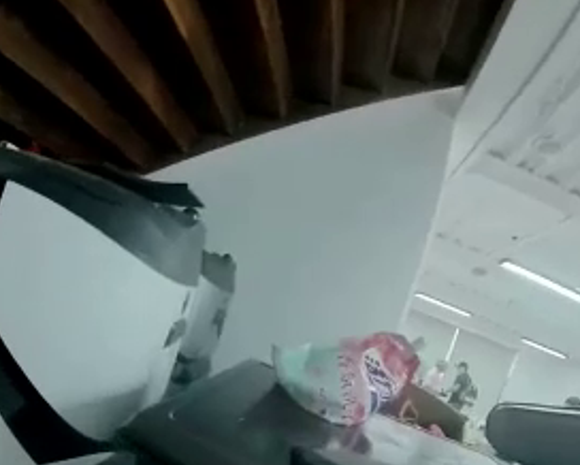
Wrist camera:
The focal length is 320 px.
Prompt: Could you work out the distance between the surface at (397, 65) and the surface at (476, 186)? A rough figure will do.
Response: Roughly 1.6 metres.

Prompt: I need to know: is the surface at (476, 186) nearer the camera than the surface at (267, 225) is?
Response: Nope.

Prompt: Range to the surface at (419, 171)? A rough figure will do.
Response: Roughly 1.9 metres.

